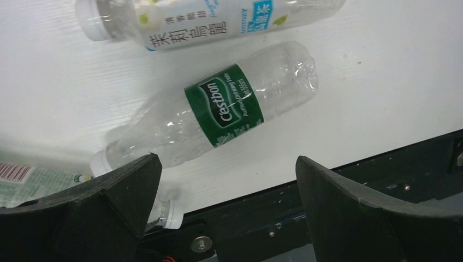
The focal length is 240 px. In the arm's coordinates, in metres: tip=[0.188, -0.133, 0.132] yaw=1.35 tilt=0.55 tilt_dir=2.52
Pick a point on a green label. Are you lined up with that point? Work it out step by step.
Green label: pixel (224, 106)
Going straight down, the gripper lands at: (213, 126)
Error right in the image: about 0.010 m
Error up in the image: about 0.017 m
Image right, in the arm's axes = (cos(yaw), sin(yaw)) = (cos(1.35), sin(1.35)) = (0.219, 0.976)
Image up, in the arm's axes = (-sin(yaw), cos(yaw)) = (-0.976, 0.219)
Move = error right * image right + error up * image up = 0.010 * (0.219, 0.976) + 0.017 * (-0.976, 0.219) = (-0.014, 0.013) m
New position = tip + move = (0.188, -0.133) + (-0.014, 0.013) = (0.174, -0.120) m
Length of the move = sqrt((-0.014)^2 + 0.013^2) = 0.019 m
Lined up (within 0.02 m)? 0.019 < 0.02, so yes
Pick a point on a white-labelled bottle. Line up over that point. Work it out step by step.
White-labelled bottle: pixel (207, 22)
Going straight down, the gripper lands at: (213, 126)
Error right in the image: about -0.002 m
Error up in the image: about 0.083 m
Image right, in the arm's axes = (cos(yaw), sin(yaw)) = (cos(1.35), sin(1.35)) = (0.219, 0.976)
Image up, in the arm's axes = (-sin(yaw), cos(yaw)) = (-0.976, 0.219)
Move = error right * image right + error up * image up = -0.002 * (0.219, 0.976) + 0.083 * (-0.976, 0.219) = (-0.081, 0.016) m
New position = tip + move = (0.188, -0.133) + (-0.081, 0.016) = (0.107, -0.117) m
Length of the move = sqrt((-0.081)^2 + 0.016^2) = 0.083 m
Lined up to begin with (within 0.02 m)? 0.083 >= 0.02, so no
